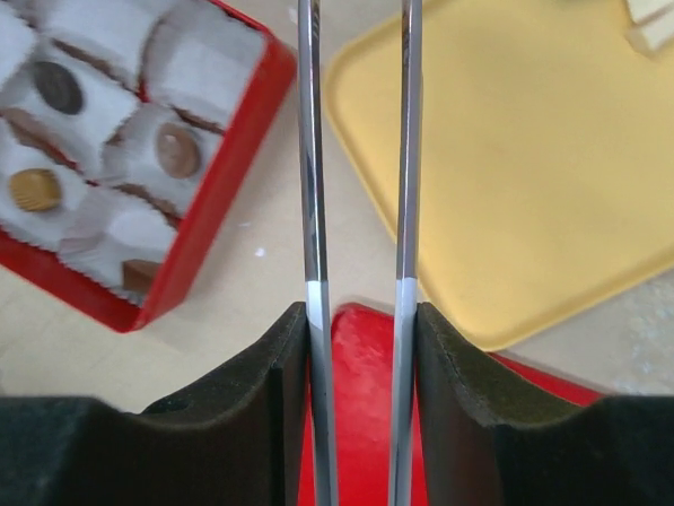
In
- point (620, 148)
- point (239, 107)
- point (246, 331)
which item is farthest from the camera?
point (246, 331)

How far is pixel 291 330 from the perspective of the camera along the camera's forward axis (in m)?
0.12

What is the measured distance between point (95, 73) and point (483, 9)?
25.2cm

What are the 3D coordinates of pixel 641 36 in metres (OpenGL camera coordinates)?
(0.180, 0.128, -0.278)

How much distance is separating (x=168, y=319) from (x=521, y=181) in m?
0.27

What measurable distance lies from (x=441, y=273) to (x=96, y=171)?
0.791 feet

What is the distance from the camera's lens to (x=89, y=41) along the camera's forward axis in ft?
1.07

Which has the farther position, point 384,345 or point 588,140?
point 384,345

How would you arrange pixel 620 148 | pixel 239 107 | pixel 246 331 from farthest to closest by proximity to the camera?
pixel 246 331 > pixel 620 148 > pixel 239 107

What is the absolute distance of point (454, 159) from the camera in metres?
0.32

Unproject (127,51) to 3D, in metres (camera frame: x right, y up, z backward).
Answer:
(-0.134, 0.129, -0.322)

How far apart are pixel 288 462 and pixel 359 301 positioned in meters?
0.25

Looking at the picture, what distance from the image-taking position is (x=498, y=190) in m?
0.32

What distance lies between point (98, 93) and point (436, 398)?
325 mm

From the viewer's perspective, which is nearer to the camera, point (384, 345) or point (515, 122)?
point (515, 122)

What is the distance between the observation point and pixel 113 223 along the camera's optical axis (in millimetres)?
346

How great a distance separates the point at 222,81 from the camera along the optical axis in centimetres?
31.9

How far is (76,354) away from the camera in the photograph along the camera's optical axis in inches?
14.92

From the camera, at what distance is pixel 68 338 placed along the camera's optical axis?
1.239 feet

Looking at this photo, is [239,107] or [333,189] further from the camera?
[333,189]

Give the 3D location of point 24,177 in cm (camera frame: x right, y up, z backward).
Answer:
(-21.0, 5.0, -34.2)

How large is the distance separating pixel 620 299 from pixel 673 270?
0.04m

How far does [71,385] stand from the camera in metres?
0.38
